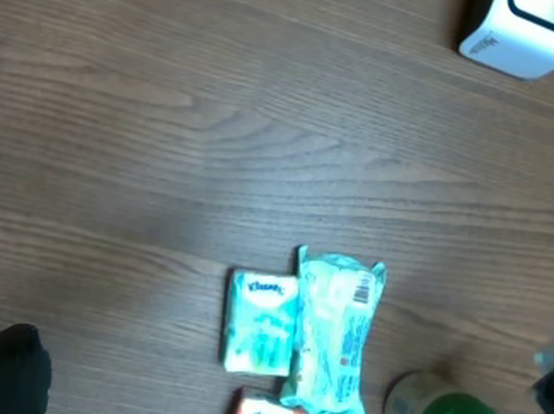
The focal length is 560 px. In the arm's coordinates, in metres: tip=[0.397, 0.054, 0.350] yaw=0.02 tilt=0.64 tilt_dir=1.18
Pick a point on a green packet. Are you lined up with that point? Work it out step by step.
Green packet: pixel (341, 287)
Where the gripper would land if lowered vertically: (184, 255)
Error right in the picture ≈ 0.122 m
Error up in the picture ≈ -0.024 m
Picture right, in the arm's axes = (cos(yaw), sin(yaw)) = (cos(0.02), sin(0.02)) = (1.000, 0.020)
Picture up, in the arm's axes = (-sin(yaw), cos(yaw)) = (-0.020, 1.000)
Move = error right * picture right + error up * picture up = 0.122 * (1.000, 0.020) + (-0.024) * (-0.020, 1.000) = (0.122, -0.022) m
Target = tip + move = (0.397, 0.054) + (0.122, -0.022) = (0.519, 0.032) m
Distance to move = sqrt(0.122^2 + (-0.022)^2) = 0.124 m
Lined up (within 0.02 m)? 0.124 >= 0.02, so no
